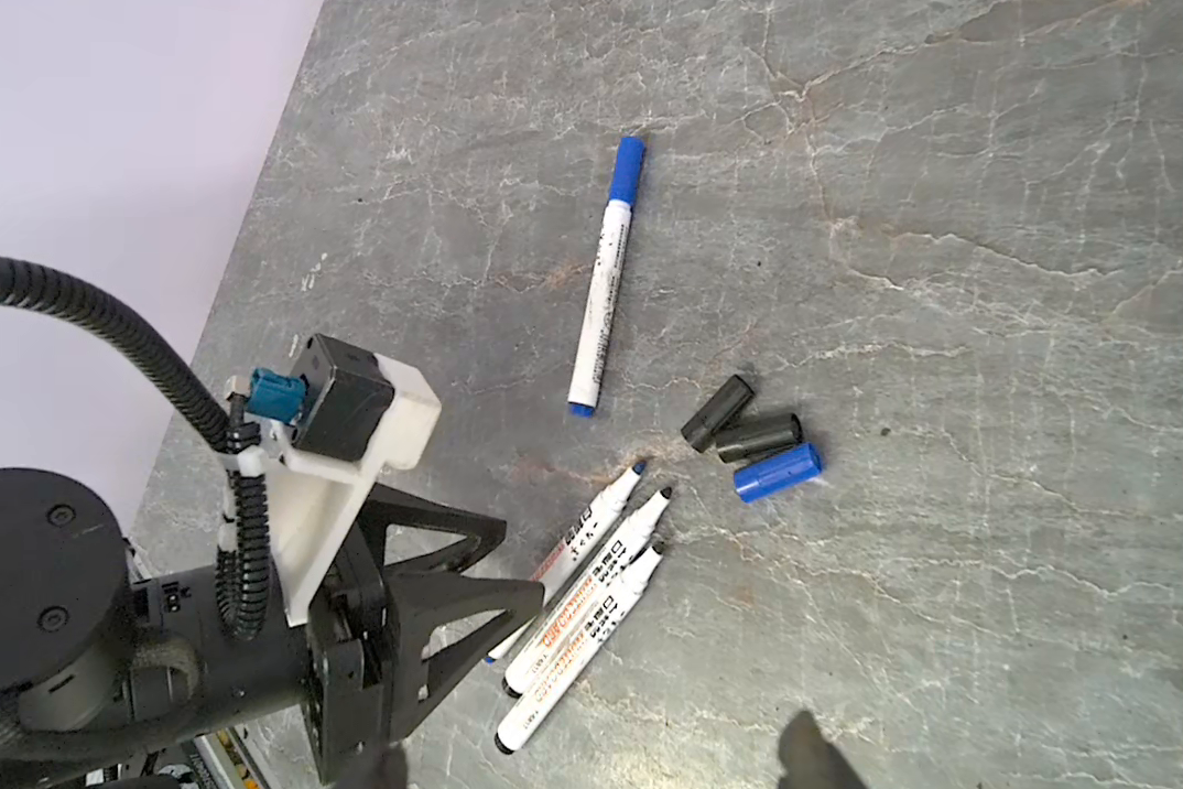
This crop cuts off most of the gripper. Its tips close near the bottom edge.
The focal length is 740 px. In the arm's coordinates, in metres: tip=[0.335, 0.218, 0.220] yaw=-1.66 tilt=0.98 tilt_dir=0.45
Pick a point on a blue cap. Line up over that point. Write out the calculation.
Blue cap: at (799, 464)
Spot straight below the gripper: (962, 684)
Gap right in the picture ~ -0.045 m
Gap up in the picture ~ 0.074 m
Picture right, in the arm's axes = (cos(yaw), sin(yaw)) = (cos(-1.66), sin(-1.66)) = (-0.089, -0.996)
Picture up, in the arm's axes = (-sin(yaw), cos(yaw)) = (0.996, -0.089)
Move = gap right * picture right + gap up * picture up = -0.045 * (-0.089, -0.996) + 0.074 * (0.996, -0.089) = (0.078, 0.038) m
Target = tip + move = (0.335, 0.218) + (0.078, 0.038) = (0.413, 0.256) m
Length of the move = sqrt(0.078**2 + 0.038**2) = 0.087 m
Lined up before the move (within 0.02 m)? 0.087 >= 0.02, so no
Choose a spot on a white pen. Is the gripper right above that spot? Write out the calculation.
White pen: at (630, 584)
Spot straight below the gripper: (962, 684)
Gap right in the picture ~ -0.128 m
Gap up in the picture ~ 0.035 m
Picture right, in the arm's axes = (cos(yaw), sin(yaw)) = (cos(-1.66), sin(-1.66)) = (-0.089, -0.996)
Picture up, in the arm's axes = (-sin(yaw), cos(yaw)) = (0.996, -0.089)
Move = gap right * picture right + gap up * picture up = -0.128 * (-0.089, -0.996) + 0.035 * (0.996, -0.089) = (0.046, 0.124) m
Target = tip + move = (0.335, 0.218) + (0.046, 0.124) = (0.381, 0.342) m
Length of the move = sqrt(0.046**2 + 0.124**2) = 0.132 m
Lined up (within 0.02 m)? 0.132 >= 0.02, so no
